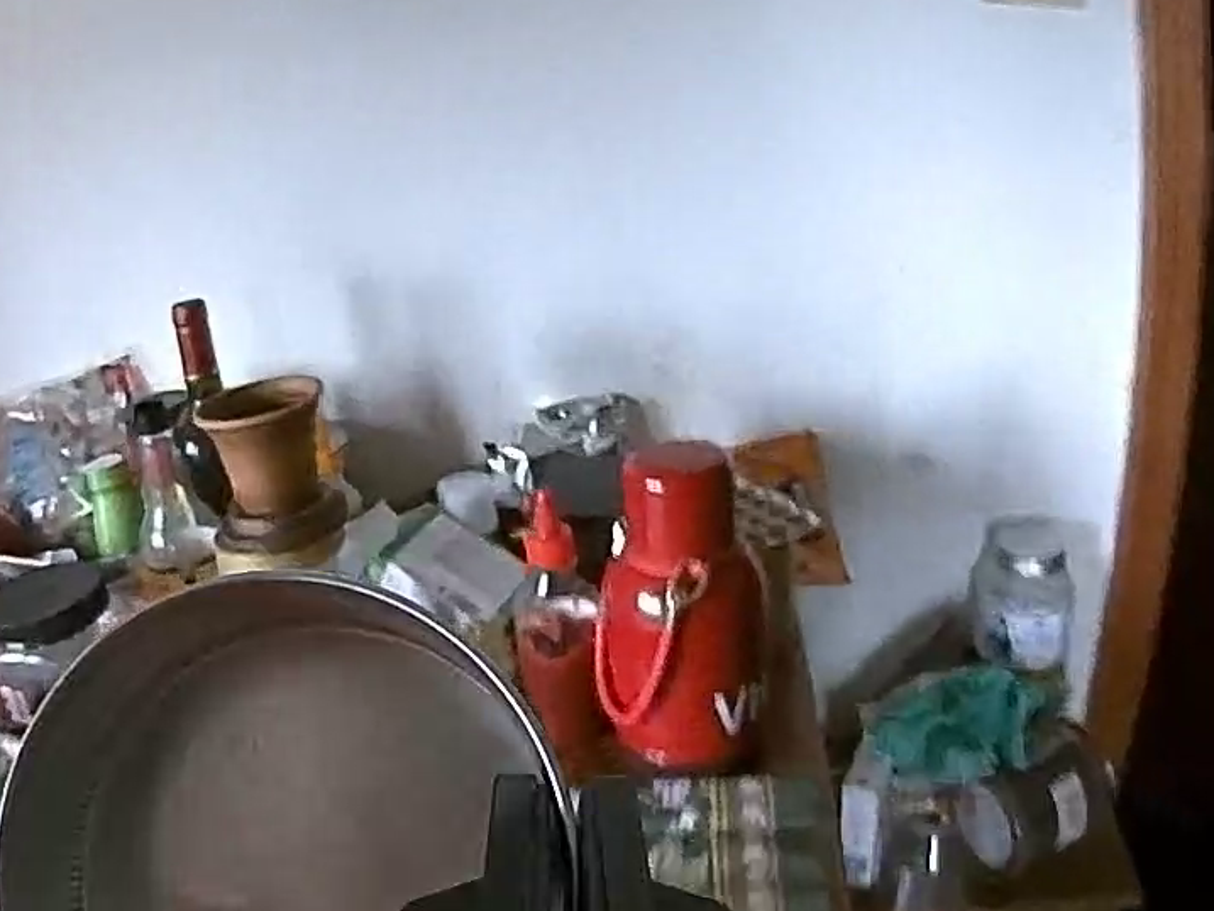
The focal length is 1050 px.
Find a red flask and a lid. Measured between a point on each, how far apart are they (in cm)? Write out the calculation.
Red flask: pixel (679, 651), depth ~ 58.2 cm
Lid: pixel (41, 605), depth ~ 64.1 cm
Gap across the image ~ 41.0 cm
Depth gap = 64.1 - 58.2 = 5.9 cm
Total distance = sqrt(gap across the image**2 + depth gap**2) = sqrt(41.0**2 + 5.9**2) = 41.4 cm
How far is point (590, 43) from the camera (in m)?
0.76
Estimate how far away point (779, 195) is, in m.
0.81
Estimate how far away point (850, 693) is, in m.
1.03
